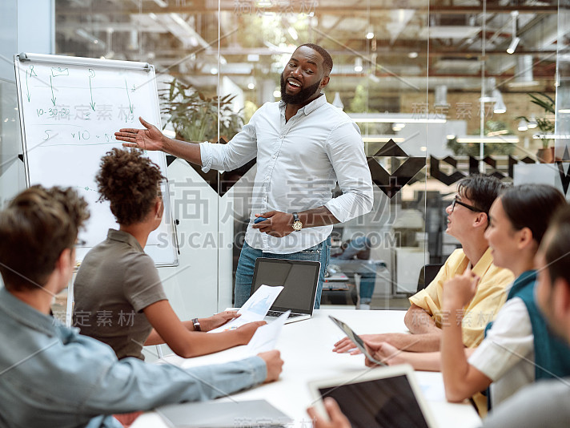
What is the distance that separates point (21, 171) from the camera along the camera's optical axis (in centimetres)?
318

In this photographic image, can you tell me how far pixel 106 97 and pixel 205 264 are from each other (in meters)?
1.37

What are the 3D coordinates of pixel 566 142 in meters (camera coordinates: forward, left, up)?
(3.69, -1.95, 0.50)

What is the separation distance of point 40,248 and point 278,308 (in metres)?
1.09

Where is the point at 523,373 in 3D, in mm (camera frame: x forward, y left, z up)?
(1112, -500, -334)

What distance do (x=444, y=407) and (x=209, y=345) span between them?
64 centimetres

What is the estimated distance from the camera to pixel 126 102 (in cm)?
264

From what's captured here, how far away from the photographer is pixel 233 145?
2580 millimetres

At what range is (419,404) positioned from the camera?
0.99m

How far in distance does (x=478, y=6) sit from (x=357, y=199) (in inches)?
113

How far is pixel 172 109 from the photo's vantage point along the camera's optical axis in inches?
140

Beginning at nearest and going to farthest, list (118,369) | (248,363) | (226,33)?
(118,369) → (248,363) → (226,33)

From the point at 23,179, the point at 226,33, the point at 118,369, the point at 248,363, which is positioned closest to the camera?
the point at 118,369

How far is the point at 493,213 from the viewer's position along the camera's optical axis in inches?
51.6

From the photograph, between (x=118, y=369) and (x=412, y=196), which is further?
(x=412, y=196)

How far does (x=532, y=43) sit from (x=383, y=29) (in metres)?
1.26

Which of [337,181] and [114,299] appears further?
[337,181]

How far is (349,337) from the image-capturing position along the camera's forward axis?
136cm

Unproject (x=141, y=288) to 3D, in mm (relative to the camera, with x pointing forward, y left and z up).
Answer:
(1356, 372, -194)

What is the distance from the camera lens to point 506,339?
111cm

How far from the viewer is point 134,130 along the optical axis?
94.3 inches

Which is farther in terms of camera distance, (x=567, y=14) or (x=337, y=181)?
(x=567, y=14)

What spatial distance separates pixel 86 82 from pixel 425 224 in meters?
2.56
